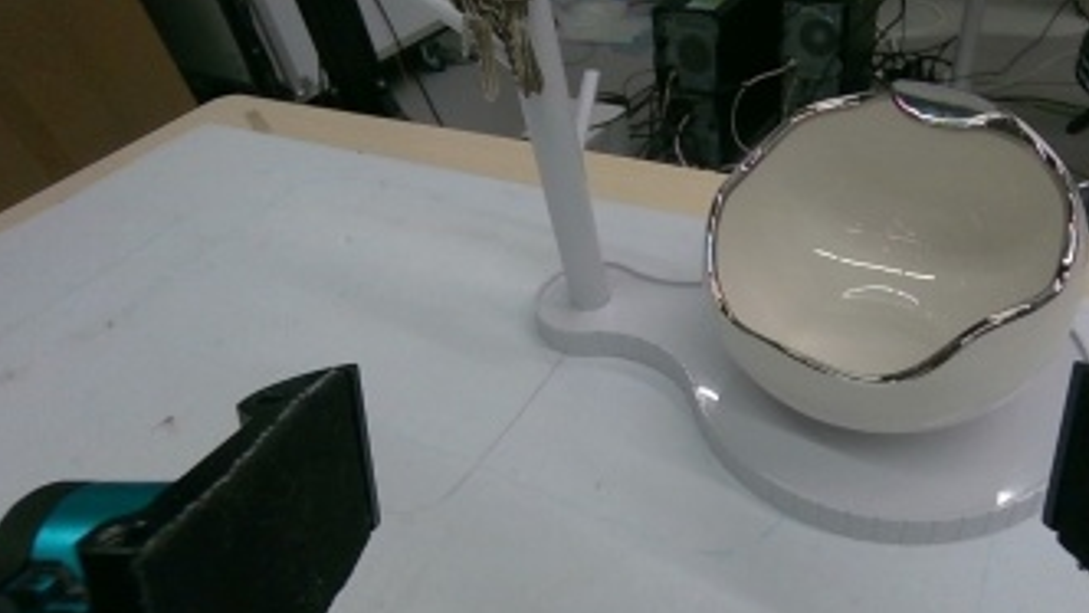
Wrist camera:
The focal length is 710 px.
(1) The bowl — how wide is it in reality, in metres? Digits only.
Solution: 0.13
